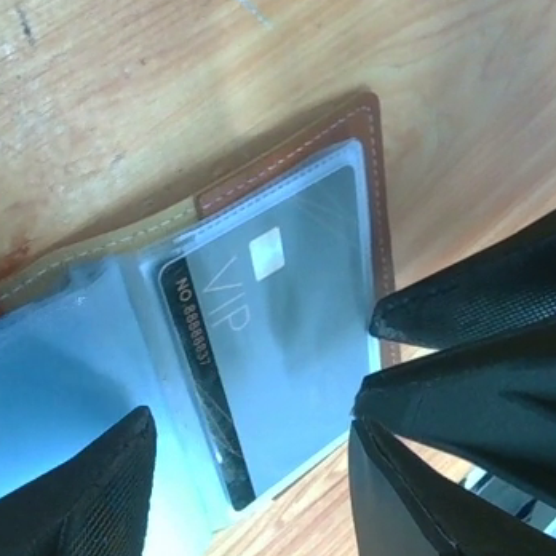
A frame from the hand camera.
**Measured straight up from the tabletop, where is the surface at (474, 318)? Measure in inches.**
~1.3 inches

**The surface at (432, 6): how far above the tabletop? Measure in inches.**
~0.0 inches

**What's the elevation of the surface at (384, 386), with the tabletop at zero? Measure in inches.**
~1.5 inches

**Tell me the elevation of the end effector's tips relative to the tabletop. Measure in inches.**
~1.2 inches

